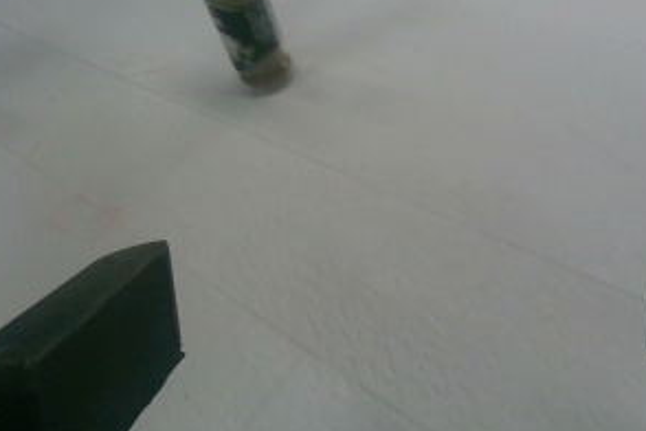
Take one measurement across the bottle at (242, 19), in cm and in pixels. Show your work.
Real span ~ 3.4 cm
Endpoints: (216, 27), (271, 11)
Span in pixels = sqrt((271 - 216)**2 + (27 - 11)**2) = 57 px
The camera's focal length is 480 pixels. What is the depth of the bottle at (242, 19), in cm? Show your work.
Depth = focal length * real span / span in pixels = 480 * 3.4 / 57 = 28.6 cm
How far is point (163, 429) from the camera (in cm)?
20.1
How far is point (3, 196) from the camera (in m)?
0.306
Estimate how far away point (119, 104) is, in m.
0.346
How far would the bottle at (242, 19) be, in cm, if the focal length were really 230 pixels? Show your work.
Depth = focal length * real span / span in pixels = 230 * 3.4 / 57 = 13.7 cm
